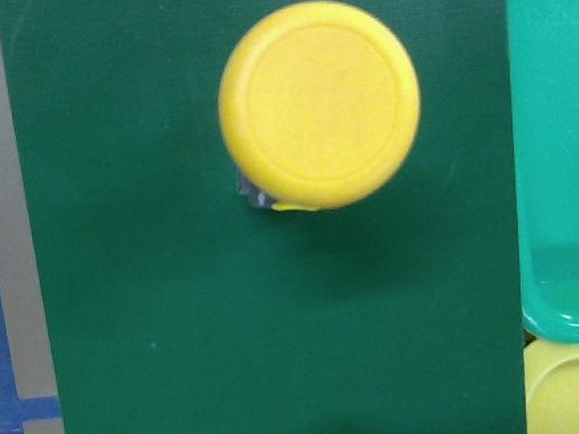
distance from camera to the yellow button at [319, 88] (centimetres) ... 13
width of the yellow button at [319, 88] (centimetres) ... 4
